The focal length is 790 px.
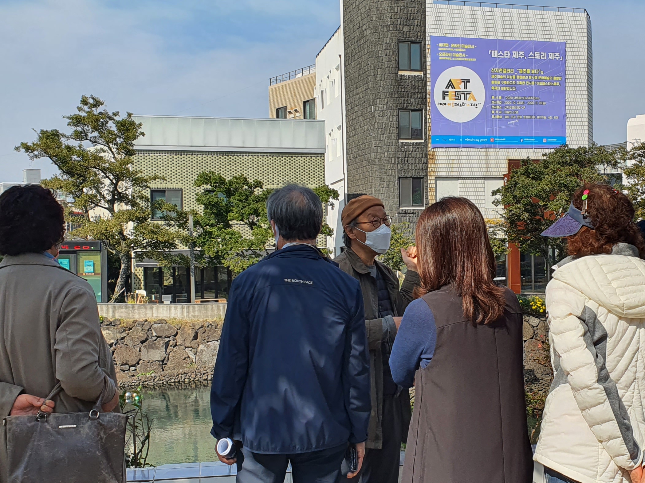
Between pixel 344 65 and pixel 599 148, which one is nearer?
pixel 599 148

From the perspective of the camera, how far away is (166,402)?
23981 mm

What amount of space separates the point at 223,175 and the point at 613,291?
35.1 metres

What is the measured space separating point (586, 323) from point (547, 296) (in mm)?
151

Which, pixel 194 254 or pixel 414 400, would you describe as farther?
pixel 194 254

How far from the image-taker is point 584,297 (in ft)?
7.73

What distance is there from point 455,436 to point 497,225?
96.4 feet

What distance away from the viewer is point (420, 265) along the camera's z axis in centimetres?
252

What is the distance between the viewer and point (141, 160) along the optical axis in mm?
37147

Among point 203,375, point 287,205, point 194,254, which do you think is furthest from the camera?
point 194,254

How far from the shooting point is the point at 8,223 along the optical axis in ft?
9.05

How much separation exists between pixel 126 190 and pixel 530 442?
2788 centimetres

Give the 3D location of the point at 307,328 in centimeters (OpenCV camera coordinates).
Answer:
(-5, 32, 291)

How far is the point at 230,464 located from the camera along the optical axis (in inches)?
130

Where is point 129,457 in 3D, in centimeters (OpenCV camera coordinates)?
(-120, 135, 503)

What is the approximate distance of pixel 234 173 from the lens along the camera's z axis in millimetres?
37373

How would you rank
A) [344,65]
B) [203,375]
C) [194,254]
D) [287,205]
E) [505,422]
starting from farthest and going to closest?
[344,65] → [194,254] → [203,375] → [287,205] → [505,422]

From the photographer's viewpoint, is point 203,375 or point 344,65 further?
point 344,65

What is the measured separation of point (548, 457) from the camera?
2.44 metres

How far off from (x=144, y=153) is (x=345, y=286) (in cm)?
3535

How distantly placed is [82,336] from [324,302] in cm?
85

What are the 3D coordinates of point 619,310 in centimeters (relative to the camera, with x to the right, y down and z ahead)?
(89, 21, 231)

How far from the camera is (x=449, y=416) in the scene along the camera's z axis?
2391 millimetres
